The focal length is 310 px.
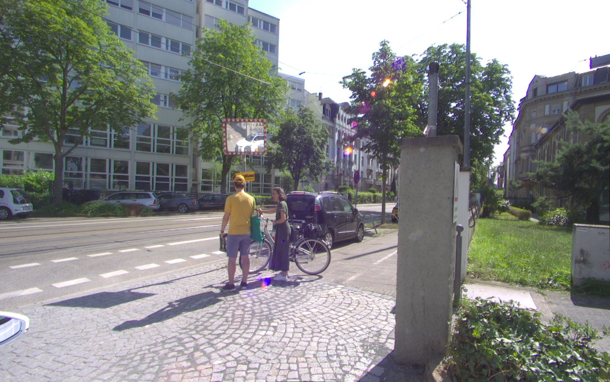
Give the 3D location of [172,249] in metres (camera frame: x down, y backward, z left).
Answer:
(1.37, -8.39, 3.56)

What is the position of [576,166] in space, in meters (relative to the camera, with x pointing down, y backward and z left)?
(-1.51, -16.51, -14.34)

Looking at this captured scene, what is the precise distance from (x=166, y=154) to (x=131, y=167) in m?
3.50

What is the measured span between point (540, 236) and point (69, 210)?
22.4 meters

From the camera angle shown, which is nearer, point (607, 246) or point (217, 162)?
point (607, 246)

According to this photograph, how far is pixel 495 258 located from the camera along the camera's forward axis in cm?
677

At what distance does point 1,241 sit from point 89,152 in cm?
2348

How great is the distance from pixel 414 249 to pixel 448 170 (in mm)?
6967

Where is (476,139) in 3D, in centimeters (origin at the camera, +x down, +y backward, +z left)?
(-454, -2560, -1405)

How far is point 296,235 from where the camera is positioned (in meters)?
5.75

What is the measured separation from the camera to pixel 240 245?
4988 mm

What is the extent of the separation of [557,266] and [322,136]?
125 ft

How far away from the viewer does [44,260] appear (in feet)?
21.8

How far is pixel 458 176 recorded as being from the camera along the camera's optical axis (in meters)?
2.61

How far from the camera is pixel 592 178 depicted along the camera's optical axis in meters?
14.7

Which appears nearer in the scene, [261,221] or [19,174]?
[261,221]

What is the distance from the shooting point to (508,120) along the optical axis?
29.7 metres

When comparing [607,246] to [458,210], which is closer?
[458,210]

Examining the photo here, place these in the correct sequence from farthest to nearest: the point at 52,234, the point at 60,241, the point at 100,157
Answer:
the point at 100,157 > the point at 52,234 > the point at 60,241

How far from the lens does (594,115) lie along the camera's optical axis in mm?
19873

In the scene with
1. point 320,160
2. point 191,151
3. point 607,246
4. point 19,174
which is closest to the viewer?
point 607,246

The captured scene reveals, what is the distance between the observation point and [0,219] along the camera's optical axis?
13.9 m

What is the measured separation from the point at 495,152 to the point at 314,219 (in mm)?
26815
